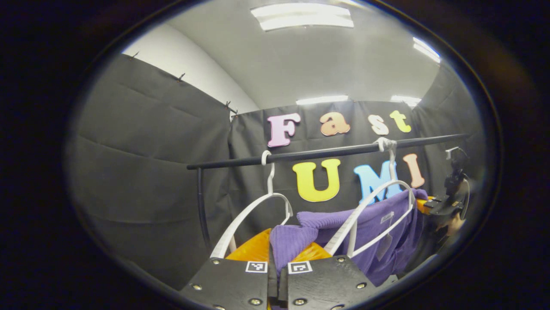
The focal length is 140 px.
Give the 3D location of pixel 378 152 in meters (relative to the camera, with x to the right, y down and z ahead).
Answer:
(0.746, -0.033, 0.784)

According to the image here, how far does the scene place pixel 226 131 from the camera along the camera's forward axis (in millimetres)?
1161

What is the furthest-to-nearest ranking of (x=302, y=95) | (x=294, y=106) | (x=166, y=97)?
(x=302, y=95)
(x=294, y=106)
(x=166, y=97)

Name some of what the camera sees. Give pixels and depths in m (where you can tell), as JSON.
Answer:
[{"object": "purple garment", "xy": [378, 228]}, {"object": "white hanger", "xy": [378, 206]}, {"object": "black rail", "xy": [326, 151], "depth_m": 0.238}]

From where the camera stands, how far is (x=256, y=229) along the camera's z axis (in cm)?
84.0

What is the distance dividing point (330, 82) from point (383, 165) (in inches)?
79.87

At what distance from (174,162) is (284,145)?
0.78 metres

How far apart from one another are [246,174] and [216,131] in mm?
470

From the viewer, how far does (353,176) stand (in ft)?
2.61

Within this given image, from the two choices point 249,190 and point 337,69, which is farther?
point 337,69

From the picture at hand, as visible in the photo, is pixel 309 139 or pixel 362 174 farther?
pixel 309 139

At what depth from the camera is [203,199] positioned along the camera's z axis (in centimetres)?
32.2

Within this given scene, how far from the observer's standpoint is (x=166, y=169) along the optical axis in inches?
23.52

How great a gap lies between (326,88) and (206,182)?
2569mm

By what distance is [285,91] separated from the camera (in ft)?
7.67

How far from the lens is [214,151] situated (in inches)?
38.71

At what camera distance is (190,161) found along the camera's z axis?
768 mm

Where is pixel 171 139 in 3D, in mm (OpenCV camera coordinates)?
(-628, -117, 661)
